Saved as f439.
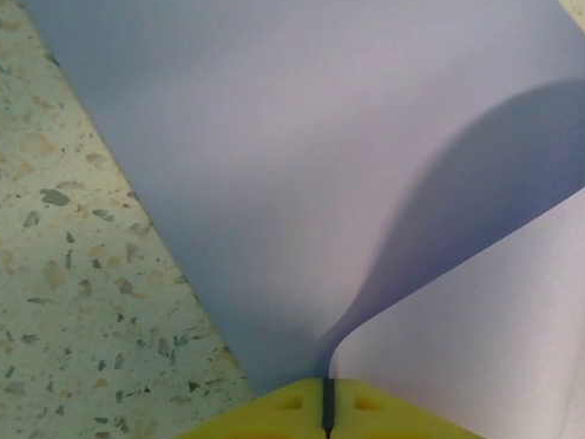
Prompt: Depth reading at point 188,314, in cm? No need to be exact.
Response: About 9 cm

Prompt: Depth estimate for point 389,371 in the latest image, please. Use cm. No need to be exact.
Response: About 9 cm

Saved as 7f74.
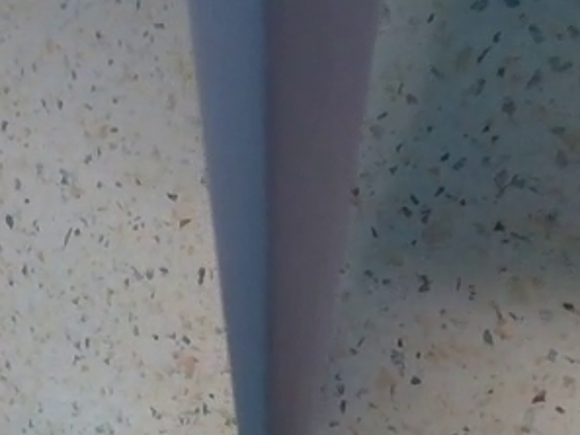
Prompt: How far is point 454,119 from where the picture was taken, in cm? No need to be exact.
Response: About 16 cm

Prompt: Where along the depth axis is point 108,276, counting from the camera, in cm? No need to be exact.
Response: About 21 cm

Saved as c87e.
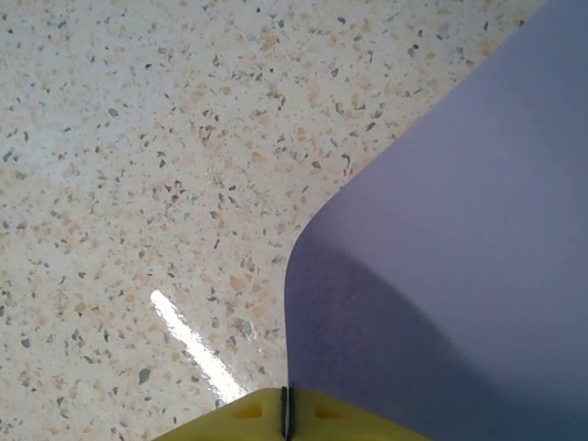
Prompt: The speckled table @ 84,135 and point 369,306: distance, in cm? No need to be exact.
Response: About 12 cm

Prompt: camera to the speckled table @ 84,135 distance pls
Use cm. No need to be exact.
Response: About 16 cm

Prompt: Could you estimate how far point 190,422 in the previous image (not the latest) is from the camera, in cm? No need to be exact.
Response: About 20 cm

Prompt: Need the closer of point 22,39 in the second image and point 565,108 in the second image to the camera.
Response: Point 565,108 in the second image

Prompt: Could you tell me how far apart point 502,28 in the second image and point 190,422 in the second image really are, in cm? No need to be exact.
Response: About 12 cm

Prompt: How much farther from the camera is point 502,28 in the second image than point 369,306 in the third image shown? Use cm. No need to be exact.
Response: 5 cm

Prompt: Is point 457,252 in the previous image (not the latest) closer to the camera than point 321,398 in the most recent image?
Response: No

